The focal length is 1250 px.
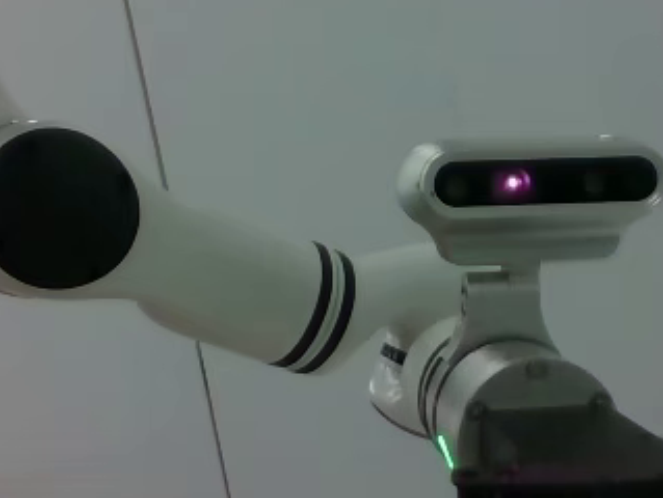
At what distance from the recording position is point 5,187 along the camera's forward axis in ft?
1.78

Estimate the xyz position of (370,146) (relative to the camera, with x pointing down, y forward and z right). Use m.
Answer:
(-0.122, 1.492, 0.047)

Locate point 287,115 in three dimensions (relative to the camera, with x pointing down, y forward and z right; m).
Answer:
(-0.160, 1.505, -0.052)

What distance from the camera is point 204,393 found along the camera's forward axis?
1.52 meters

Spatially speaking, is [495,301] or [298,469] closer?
[495,301]

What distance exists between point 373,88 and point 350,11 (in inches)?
3.75

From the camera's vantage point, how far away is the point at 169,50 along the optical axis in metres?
1.52

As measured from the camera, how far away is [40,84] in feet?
5.05

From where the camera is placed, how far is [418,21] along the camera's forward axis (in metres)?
1.48

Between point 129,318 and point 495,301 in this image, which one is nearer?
point 495,301

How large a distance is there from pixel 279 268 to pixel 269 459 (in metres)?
0.91

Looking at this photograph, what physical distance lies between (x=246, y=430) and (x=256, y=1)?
0.52 m

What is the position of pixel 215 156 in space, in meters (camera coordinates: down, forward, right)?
(-0.111, 1.517, -0.139)

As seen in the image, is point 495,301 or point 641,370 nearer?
point 495,301

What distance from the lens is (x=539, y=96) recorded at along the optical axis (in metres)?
1.46

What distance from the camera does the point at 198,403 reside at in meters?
1.52

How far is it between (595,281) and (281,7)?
494 mm

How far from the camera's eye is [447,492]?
148.2 centimetres

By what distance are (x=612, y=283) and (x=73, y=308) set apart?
2.113 feet

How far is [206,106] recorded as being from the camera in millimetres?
1518

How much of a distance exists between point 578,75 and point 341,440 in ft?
1.69
